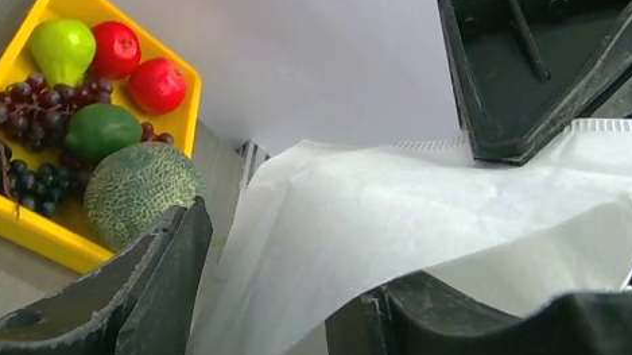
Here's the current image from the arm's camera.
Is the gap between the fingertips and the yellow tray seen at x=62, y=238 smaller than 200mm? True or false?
False
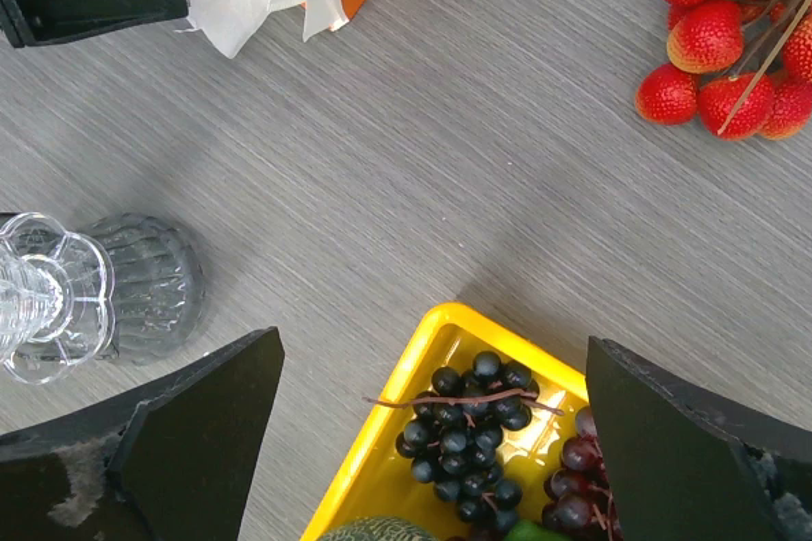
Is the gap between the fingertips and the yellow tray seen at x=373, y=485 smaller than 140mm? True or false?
False
